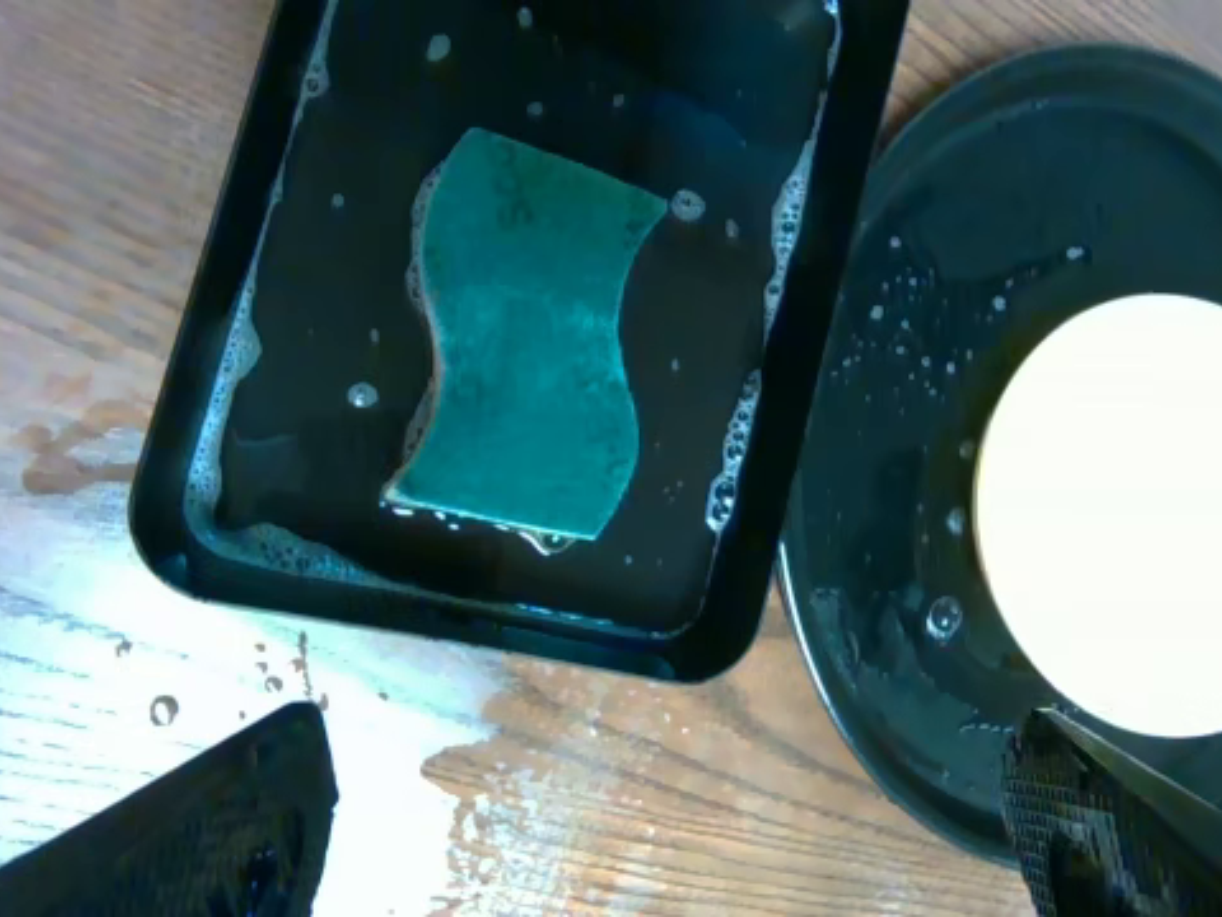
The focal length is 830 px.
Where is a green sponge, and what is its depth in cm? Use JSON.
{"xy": [518, 332], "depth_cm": 27.7}
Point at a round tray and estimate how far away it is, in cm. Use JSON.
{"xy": [894, 689], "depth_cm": 34.2}
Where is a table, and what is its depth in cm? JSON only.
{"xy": [663, 760], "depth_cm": 31.0}
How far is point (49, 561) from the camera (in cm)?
23.8
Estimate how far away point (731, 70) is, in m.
0.30
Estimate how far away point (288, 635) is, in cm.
26.2
